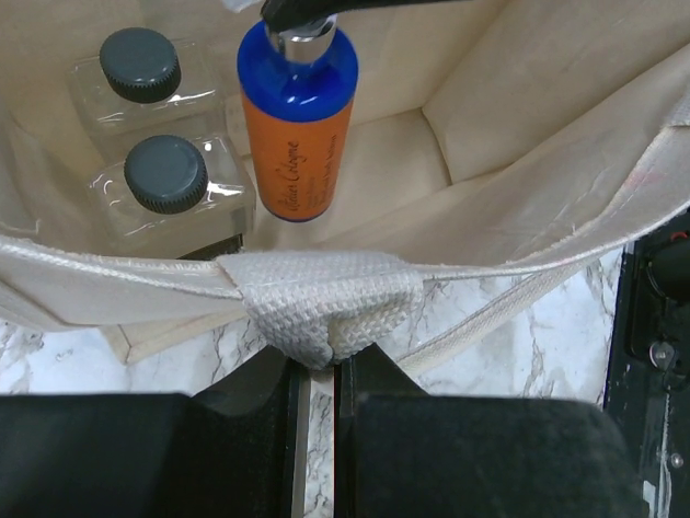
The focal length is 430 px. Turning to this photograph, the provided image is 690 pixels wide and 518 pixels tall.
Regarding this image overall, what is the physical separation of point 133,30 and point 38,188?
3.80 inches

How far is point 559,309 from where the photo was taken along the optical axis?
422mm

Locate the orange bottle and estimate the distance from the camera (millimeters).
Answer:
(298, 121), 192 millimeters

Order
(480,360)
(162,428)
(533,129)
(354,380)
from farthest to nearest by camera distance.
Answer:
(480,360) > (533,129) > (354,380) > (162,428)

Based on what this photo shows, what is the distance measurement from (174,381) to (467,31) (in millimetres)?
352

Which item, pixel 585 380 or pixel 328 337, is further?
pixel 585 380

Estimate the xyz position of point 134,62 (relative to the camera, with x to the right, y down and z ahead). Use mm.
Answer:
(-102, -95, 208)

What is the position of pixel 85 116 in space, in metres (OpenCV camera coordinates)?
(-0.130, -0.071, 0.216)

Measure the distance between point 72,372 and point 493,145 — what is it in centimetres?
37.5

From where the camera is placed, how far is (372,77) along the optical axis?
36.2 centimetres

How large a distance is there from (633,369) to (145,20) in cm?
49.7

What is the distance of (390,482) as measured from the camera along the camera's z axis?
0.030m

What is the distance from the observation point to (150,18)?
0.236 m

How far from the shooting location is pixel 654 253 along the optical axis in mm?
448

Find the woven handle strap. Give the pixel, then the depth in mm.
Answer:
[324, 301], 86 mm

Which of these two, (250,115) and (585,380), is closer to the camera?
(250,115)

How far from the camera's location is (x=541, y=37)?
27.2 centimetres

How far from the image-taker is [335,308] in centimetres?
8.7

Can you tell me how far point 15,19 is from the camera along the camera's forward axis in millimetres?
196
